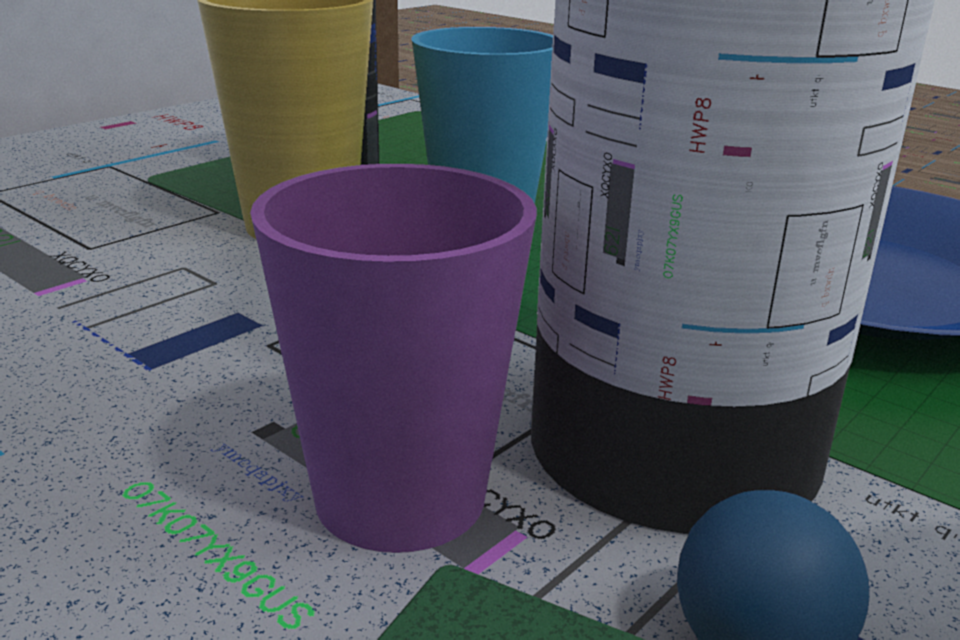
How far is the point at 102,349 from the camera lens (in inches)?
13.02

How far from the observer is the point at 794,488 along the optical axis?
249 millimetres

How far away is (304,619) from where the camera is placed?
0.218 meters

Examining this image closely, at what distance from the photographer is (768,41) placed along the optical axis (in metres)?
0.191

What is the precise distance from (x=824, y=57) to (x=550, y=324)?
97 millimetres

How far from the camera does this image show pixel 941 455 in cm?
28.3

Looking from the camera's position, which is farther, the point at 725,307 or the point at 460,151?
the point at 460,151

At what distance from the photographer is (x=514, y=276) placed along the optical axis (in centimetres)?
21.3

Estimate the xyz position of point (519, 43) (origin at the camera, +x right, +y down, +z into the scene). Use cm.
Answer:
(1.9, -13.4, 45.5)

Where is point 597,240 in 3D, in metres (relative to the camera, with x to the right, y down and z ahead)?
(0.028, -0.019, 0.226)

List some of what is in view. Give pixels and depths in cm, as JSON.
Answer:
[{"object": "ball", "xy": [772, 572], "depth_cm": 18.6}]

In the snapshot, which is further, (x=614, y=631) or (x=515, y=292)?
(x=515, y=292)

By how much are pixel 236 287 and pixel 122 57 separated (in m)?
0.396

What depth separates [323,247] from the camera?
24.7cm

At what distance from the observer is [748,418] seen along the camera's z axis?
232 mm

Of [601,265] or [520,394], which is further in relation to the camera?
[520,394]

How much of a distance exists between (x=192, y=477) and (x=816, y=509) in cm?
16.7

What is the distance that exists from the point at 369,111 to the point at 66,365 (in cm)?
21.2
